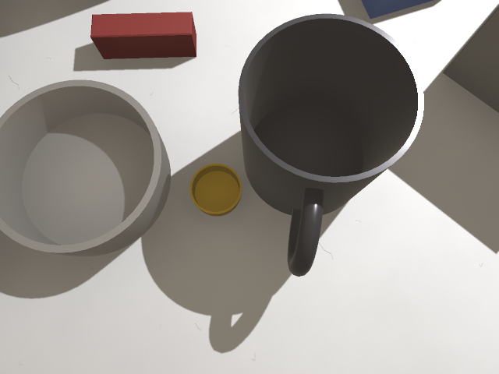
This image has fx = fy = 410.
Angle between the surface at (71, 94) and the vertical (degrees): 1
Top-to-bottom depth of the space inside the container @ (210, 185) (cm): 1.0
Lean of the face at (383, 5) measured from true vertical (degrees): 0
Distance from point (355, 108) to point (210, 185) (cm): 10.5
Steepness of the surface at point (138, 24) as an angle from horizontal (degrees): 0
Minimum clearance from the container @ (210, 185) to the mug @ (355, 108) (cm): 0.6
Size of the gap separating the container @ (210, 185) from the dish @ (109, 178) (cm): 1.4
